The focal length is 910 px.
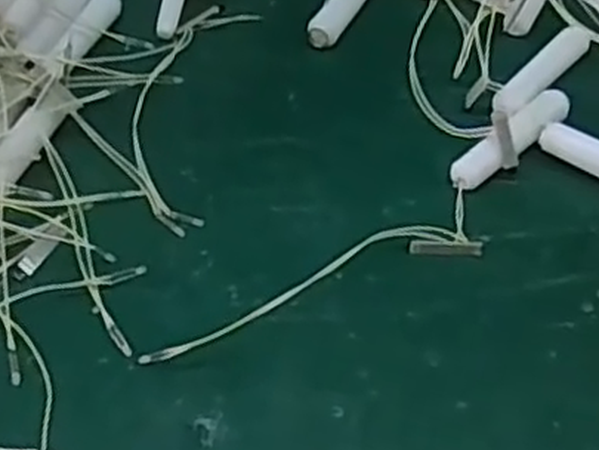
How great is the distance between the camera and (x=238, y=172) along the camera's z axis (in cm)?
50.2

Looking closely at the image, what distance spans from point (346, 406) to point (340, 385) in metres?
0.010

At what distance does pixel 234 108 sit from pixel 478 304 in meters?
0.189

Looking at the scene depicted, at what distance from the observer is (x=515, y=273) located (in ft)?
1.502

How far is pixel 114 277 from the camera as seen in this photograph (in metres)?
0.447

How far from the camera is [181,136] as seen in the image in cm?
51.5

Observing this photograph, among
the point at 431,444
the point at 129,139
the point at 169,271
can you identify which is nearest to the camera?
the point at 431,444

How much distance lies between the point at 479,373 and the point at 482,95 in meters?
0.183

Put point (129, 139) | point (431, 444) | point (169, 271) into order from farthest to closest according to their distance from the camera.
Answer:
1. point (129, 139)
2. point (169, 271)
3. point (431, 444)

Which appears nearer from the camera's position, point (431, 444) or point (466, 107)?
point (431, 444)

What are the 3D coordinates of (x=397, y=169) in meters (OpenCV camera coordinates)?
(0.054, -0.031, 0.506)

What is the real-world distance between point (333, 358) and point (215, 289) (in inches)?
2.72

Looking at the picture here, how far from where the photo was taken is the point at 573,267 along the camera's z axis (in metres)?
0.462

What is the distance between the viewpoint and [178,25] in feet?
1.890

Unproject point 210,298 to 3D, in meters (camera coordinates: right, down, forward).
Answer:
(-0.043, 0.035, 0.443)

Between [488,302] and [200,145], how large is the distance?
183mm

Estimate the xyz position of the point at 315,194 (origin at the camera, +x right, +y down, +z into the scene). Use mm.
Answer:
(9, -16, 493)

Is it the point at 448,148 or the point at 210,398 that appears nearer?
the point at 210,398

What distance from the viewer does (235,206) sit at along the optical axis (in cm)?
48.5

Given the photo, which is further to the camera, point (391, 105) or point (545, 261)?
point (391, 105)

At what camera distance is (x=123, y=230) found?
0.467 metres

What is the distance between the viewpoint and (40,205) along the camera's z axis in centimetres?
46.6

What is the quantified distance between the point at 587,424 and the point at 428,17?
0.300 metres
